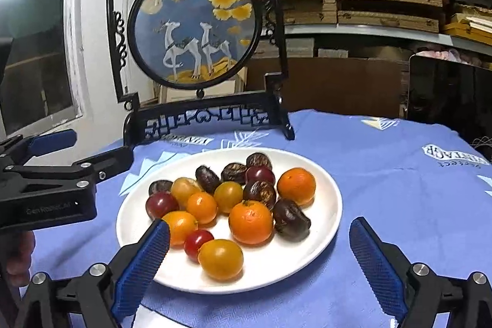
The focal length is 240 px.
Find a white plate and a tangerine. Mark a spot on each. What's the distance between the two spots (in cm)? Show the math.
White plate: at (273, 262), depth ≈ 20.2 cm
Tangerine: at (251, 223), depth ≈ 21.1 cm
Gap across the image ≈ 4.0 cm
Depth gap = 21.1 - 20.2 = 0.9 cm
Straight-line distance = sqrt(gap across the image^2 + depth gap^2) = sqrt(4.0^2 + 0.9^2) = 4.1 cm
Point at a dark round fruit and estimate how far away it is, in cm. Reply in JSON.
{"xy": [161, 202], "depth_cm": 23.9}
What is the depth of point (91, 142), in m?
1.139
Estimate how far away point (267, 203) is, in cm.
25.1
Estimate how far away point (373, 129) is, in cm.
51.1
